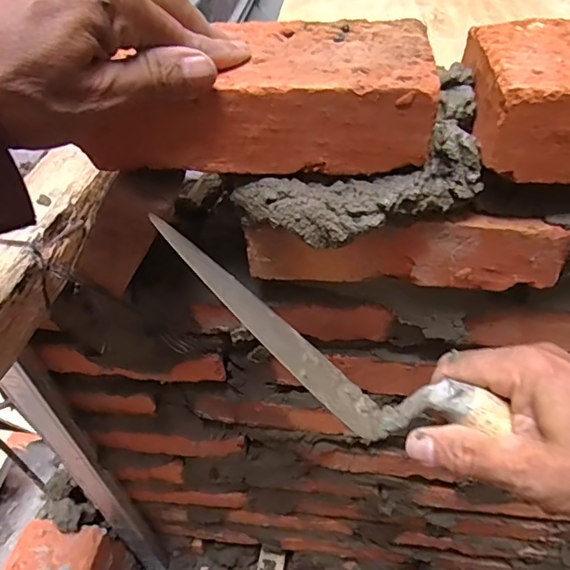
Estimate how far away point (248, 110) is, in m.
0.259
